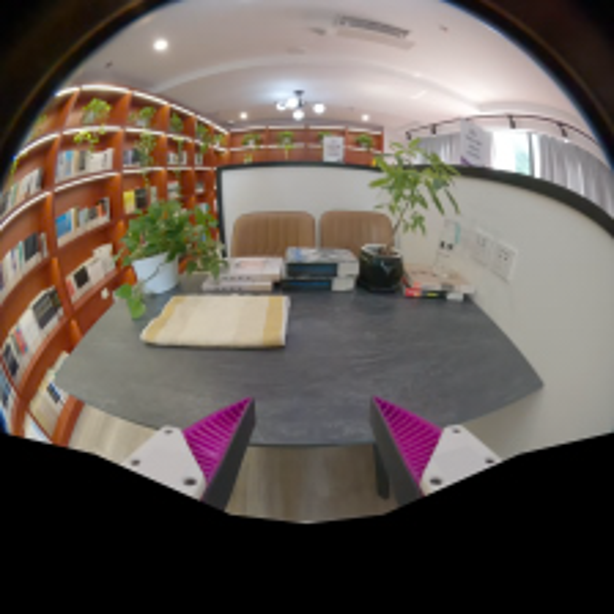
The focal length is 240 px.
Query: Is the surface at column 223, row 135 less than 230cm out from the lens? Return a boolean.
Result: false
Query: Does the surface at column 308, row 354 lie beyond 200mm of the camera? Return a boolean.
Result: true
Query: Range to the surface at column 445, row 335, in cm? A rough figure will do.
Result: Looks like 50cm.
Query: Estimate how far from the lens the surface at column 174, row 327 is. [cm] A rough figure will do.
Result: The surface at column 174, row 327 sits about 49cm away.
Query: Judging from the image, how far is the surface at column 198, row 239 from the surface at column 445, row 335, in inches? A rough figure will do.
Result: Around 29in, point to point.
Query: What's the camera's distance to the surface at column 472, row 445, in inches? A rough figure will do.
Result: 3in.
